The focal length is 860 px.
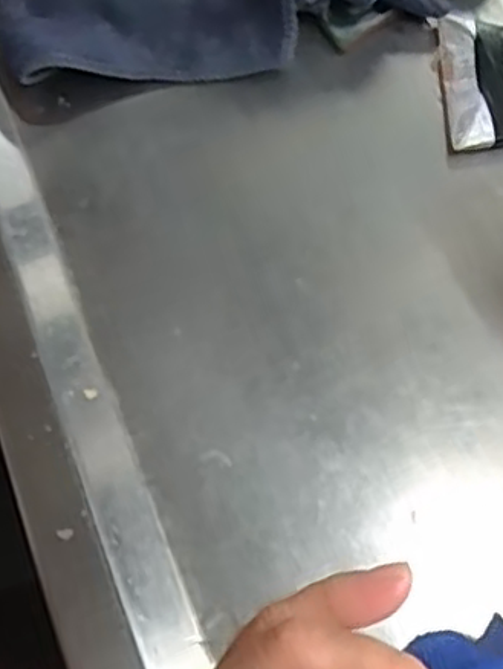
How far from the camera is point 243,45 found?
1.348 ft

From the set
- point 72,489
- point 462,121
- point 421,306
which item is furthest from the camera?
point 462,121

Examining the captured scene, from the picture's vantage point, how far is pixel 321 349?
350 mm

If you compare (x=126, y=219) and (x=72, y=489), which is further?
(x=126, y=219)

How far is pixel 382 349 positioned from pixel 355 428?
1.39 inches

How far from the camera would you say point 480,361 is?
353 millimetres

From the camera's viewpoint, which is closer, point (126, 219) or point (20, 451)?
point (20, 451)

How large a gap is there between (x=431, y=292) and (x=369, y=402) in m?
0.058

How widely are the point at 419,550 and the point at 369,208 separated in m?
0.148

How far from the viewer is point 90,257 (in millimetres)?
370

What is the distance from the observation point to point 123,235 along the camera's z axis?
1.229ft

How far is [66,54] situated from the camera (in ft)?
1.300

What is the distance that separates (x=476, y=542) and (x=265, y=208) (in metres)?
0.160

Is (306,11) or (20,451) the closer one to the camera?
(20,451)

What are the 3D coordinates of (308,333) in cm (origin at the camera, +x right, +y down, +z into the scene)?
(2.3, -0.1, 35.4)

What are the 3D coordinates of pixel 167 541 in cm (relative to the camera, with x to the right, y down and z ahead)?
(-3.0, 7.4, 32.5)

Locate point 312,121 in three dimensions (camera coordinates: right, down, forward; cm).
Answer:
(2.9, -10.2, 40.2)

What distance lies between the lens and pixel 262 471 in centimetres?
33.1

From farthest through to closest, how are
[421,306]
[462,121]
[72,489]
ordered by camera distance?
[462,121] → [421,306] → [72,489]

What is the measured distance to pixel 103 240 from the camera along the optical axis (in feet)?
1.225

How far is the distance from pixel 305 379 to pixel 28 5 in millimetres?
225

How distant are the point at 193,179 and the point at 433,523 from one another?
17.7cm

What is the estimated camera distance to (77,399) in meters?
0.340
